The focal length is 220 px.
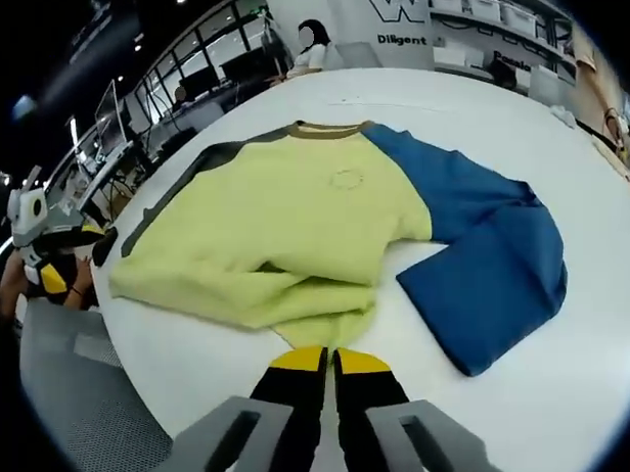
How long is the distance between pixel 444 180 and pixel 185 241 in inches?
11.21

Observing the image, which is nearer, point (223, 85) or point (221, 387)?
point (221, 387)

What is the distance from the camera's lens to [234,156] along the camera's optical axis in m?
0.317

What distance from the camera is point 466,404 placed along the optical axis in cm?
7.2

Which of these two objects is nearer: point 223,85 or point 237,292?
point 237,292

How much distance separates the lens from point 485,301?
104 mm

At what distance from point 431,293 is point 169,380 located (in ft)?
0.713

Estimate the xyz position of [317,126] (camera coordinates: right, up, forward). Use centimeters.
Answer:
(0.2, 17.9, 31.9)

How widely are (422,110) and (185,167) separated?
0.489m

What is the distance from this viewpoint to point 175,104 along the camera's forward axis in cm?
204.5

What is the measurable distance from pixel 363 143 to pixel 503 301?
230mm

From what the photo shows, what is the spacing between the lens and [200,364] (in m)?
0.127

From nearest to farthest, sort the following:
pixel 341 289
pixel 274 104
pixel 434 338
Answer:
pixel 434 338 < pixel 341 289 < pixel 274 104

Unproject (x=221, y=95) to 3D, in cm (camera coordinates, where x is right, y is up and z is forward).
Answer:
(-90.8, 136.1, 160.9)

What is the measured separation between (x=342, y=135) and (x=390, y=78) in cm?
49.6

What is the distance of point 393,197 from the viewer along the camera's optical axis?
7.07 inches

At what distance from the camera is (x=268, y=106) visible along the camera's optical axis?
0.521 m

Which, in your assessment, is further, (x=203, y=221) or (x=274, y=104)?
(x=274, y=104)

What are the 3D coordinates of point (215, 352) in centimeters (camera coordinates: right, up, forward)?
(-7.6, -8.6, 13.2)

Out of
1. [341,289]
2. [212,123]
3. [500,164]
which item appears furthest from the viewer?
[212,123]

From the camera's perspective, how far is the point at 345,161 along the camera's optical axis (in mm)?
232

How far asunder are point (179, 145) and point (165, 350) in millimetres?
2642

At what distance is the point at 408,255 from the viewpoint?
0.471 ft
